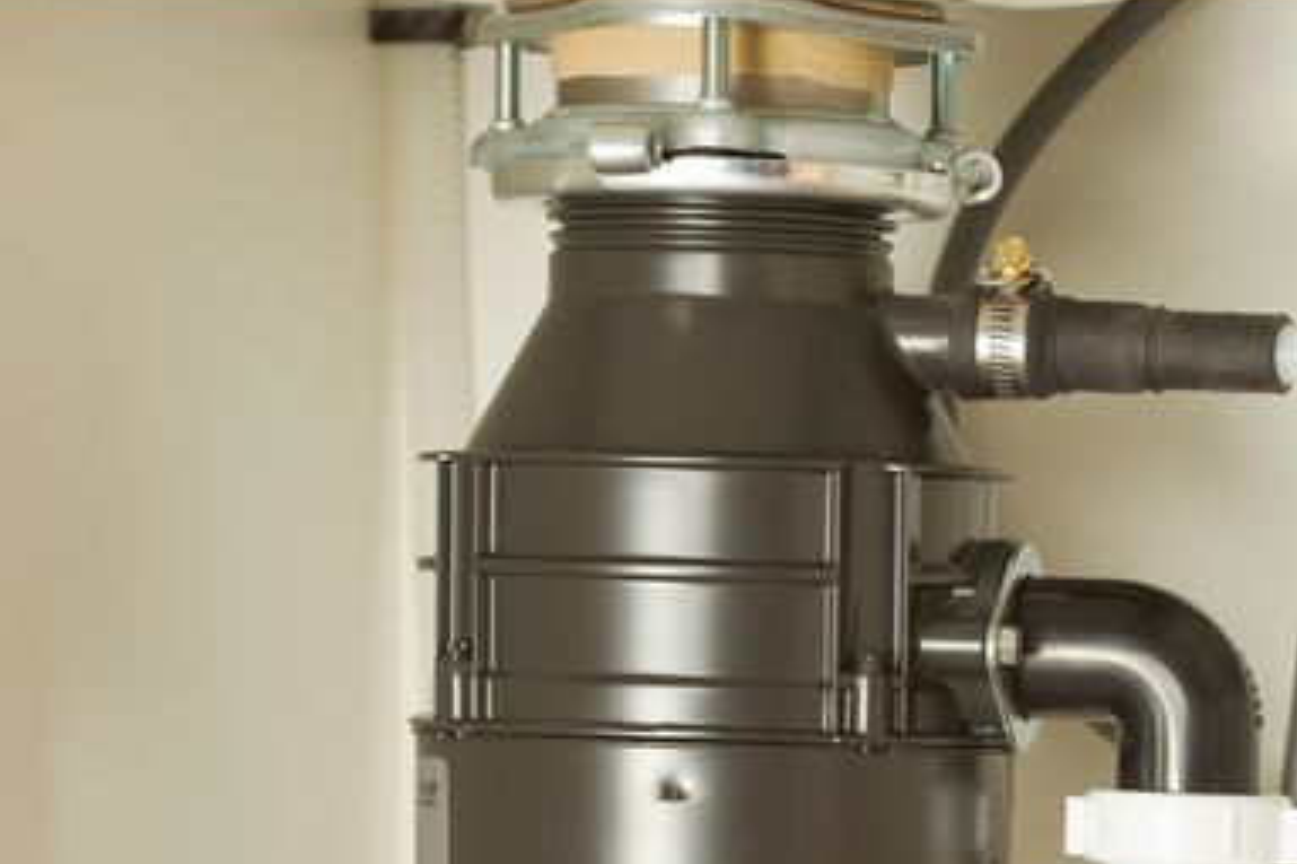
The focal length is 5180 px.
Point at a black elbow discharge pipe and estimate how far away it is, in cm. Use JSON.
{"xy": [1142, 682], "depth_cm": 140.3}
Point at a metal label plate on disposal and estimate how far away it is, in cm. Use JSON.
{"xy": [431, 855], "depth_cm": 142.4}
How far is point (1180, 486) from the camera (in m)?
1.71
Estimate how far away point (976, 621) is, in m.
1.39
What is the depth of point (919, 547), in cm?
139.3
